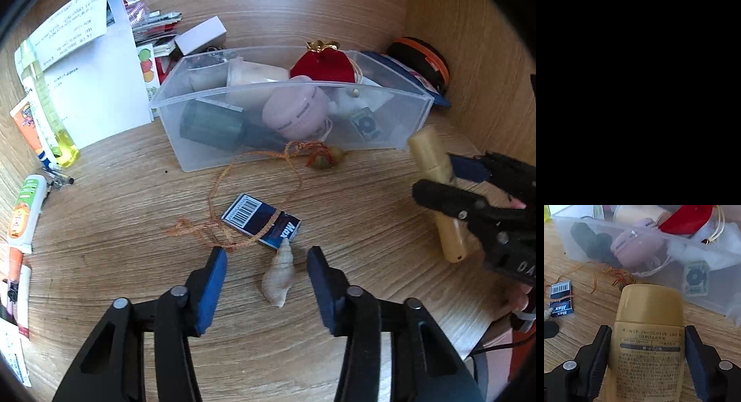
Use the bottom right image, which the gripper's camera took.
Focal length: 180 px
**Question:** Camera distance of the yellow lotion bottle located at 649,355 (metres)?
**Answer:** 0.097 metres

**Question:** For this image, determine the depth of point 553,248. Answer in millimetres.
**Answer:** 291 millimetres

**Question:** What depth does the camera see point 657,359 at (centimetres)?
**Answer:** 9.8 centimetres

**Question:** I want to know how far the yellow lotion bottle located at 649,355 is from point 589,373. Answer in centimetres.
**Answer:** 3.5 centimetres

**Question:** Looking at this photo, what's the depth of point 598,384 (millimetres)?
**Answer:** 78 millimetres

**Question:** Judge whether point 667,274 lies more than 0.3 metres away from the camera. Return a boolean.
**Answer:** False

